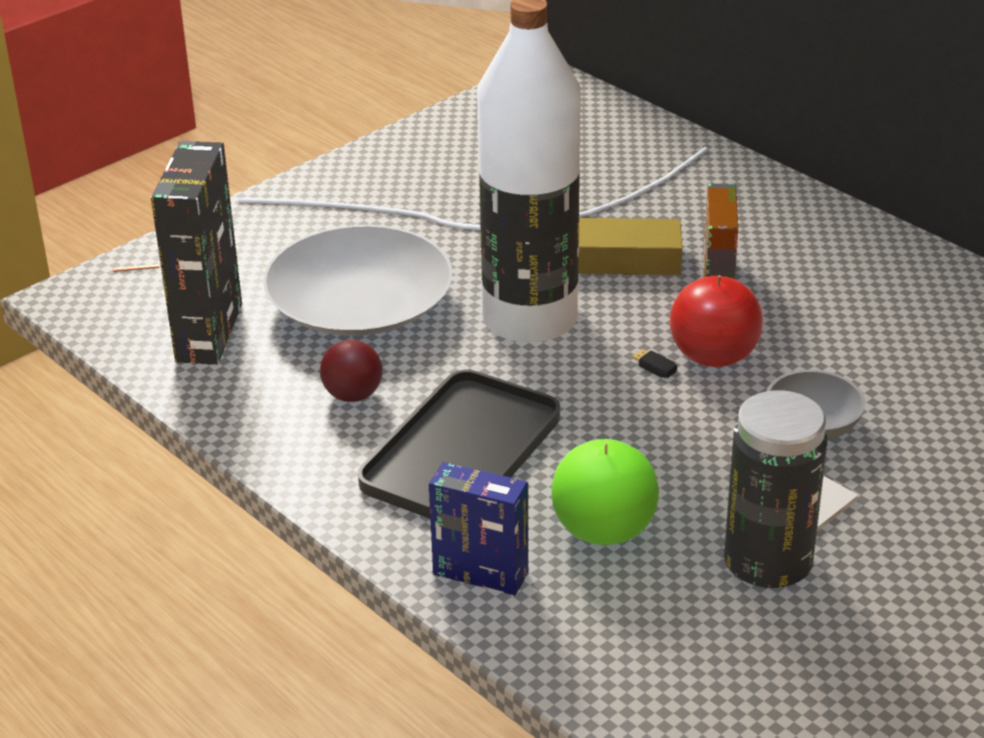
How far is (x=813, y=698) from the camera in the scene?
131.2 centimetres

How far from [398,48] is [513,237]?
2.63 m

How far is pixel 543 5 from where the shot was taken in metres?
1.51

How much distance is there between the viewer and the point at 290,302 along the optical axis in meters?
1.70

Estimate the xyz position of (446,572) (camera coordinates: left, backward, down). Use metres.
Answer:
(0.035, -1.413, 0.156)

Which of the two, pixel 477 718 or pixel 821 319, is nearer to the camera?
pixel 821 319

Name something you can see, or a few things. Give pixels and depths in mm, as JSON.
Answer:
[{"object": "plug", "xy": [655, 363], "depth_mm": 1620}, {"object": "box", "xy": [479, 528], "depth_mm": 1372}]

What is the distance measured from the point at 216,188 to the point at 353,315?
181 mm

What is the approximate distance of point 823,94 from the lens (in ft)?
6.00

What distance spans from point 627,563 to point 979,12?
0.61m

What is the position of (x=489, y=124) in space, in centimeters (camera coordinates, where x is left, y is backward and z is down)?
(0.2, -155.1, -20.6)

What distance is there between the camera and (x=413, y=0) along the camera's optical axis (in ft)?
14.24

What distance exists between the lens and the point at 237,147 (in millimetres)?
3805

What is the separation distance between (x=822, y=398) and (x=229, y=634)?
4.340 feet

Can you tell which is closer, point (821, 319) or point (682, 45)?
point (821, 319)

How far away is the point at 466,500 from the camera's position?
1.36 meters

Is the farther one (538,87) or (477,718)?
(477,718)

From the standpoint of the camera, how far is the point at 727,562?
141.1 cm
